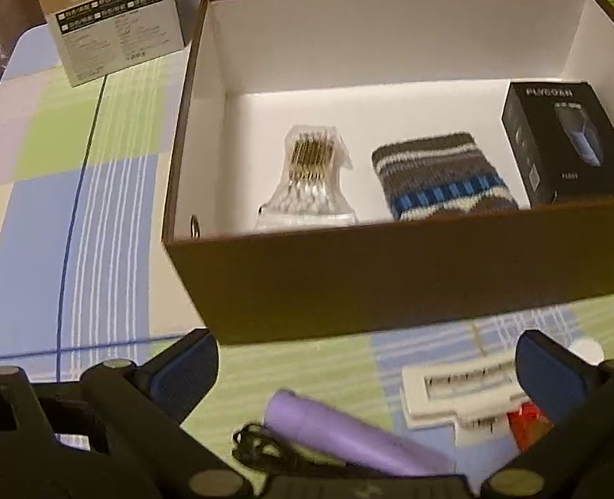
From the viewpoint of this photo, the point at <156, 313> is 34.8 centimetres away.
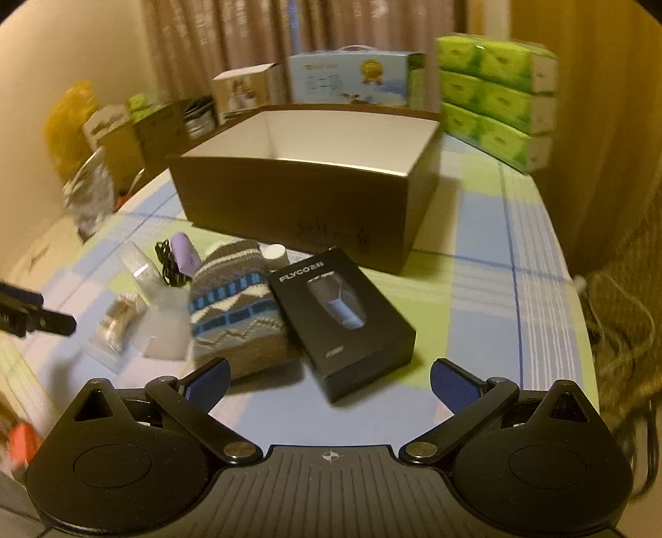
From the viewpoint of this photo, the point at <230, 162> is 32.2 centimetres away.
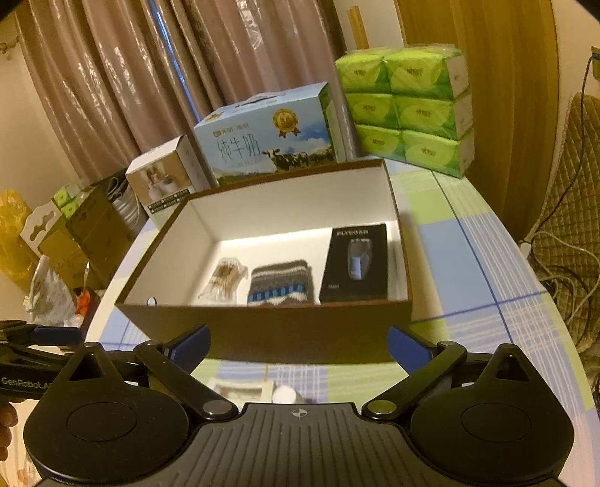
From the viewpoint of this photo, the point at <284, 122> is 46.9 centimetres away.
